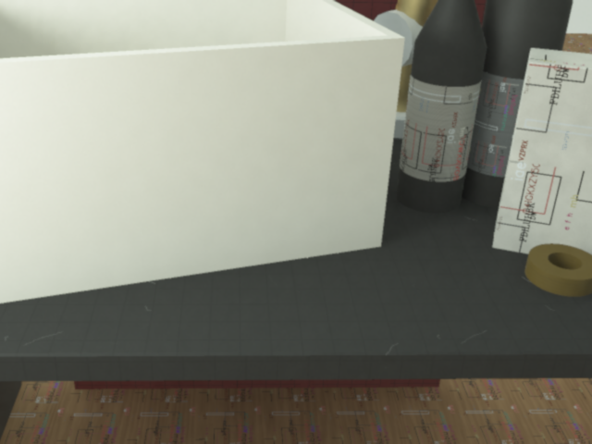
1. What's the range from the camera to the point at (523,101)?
roughly 696mm
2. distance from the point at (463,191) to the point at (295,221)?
roughly 261mm
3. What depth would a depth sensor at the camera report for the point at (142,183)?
roughly 637mm
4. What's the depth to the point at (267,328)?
roughly 629mm
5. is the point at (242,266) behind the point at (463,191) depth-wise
no
